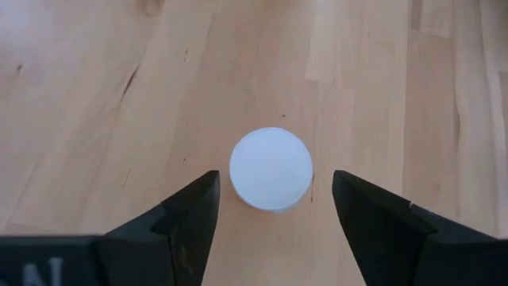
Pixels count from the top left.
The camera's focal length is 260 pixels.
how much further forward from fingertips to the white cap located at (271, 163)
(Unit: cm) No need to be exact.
3 centimeters
